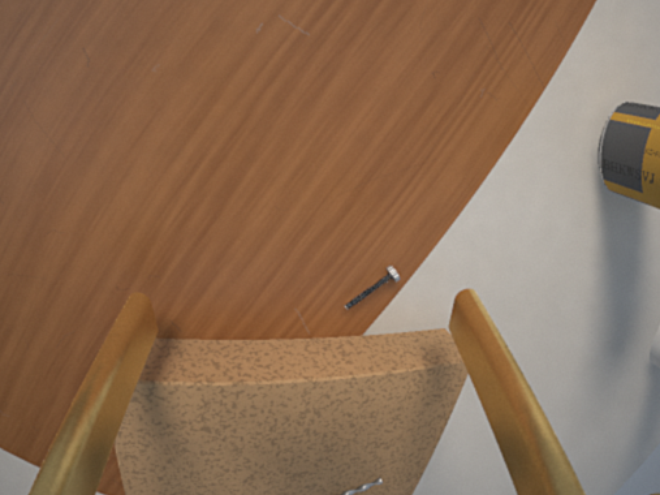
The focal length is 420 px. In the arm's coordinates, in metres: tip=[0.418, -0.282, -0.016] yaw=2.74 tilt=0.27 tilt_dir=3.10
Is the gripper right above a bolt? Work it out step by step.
Bolt: at (375, 287)
Where the gripper would land: (280, 273)
Error right in the image ≈ 0.038 m
Error up in the image ≈ -0.009 m
Image right, in the arm's axes = (cos(yaw), sin(yaw)) = (cos(2.74), sin(2.74)) = (-0.920, 0.391)
Image up, in the arm's axes = (-sin(yaw), cos(yaw)) = (-0.391, -0.920)
Move = error right × image right + error up × image up = 0.038 × (-0.920, 0.391) + (-0.009) × (-0.391, -0.920) = (-0.031, 0.023) m
Goal = tip + move = (0.418, -0.282) + (-0.031, 0.023) = (0.387, -0.259) m
Length of the move = √((-0.031)² + 0.023²) = 0.039 m
Lined up (within 0.02 m)? 0.039 ≥ 0.02, so no
